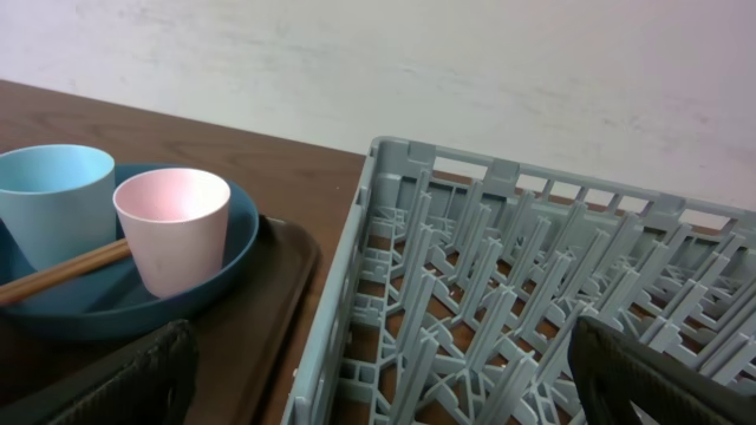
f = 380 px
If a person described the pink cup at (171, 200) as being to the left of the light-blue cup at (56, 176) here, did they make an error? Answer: yes
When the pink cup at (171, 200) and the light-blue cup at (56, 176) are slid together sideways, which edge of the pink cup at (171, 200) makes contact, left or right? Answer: left
